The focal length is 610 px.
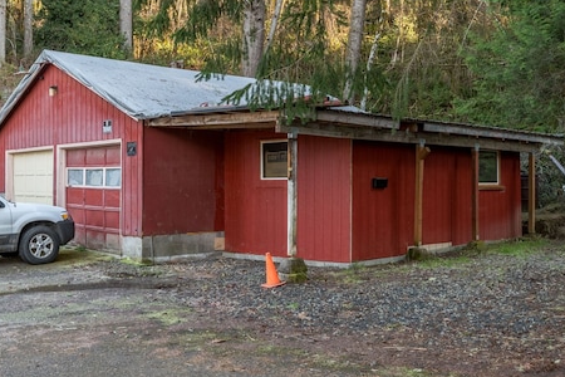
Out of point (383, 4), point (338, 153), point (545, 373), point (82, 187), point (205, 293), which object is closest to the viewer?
point (545, 373)

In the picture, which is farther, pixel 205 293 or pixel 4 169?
pixel 4 169

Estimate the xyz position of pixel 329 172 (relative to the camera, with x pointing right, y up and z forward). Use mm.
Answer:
(818, 273, 10656)

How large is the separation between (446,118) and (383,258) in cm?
1280

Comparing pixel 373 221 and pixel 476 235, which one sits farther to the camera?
pixel 476 235

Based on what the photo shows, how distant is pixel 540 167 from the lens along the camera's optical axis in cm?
1784

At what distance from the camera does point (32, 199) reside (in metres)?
14.8

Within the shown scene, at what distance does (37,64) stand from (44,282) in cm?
658

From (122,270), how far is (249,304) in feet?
11.7

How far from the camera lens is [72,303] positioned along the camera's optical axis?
775 cm

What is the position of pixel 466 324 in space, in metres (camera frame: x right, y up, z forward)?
(1.91, -1.42, 6.41)

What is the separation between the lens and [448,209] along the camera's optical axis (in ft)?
42.0

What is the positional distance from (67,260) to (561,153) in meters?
14.3

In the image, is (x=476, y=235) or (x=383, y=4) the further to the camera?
(x=383, y=4)

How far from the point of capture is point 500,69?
16.9m

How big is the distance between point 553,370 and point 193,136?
8286 millimetres

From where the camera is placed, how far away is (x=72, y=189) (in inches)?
527

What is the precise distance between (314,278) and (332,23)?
3.94 meters

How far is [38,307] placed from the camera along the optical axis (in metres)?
7.54

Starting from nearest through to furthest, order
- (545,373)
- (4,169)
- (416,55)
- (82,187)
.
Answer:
1. (545,373)
2. (416,55)
3. (82,187)
4. (4,169)

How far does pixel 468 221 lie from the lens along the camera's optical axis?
13.4 m

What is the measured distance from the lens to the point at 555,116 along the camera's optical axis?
16366 millimetres

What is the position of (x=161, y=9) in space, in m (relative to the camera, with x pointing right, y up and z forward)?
(-1.38, 2.04, 6.94)
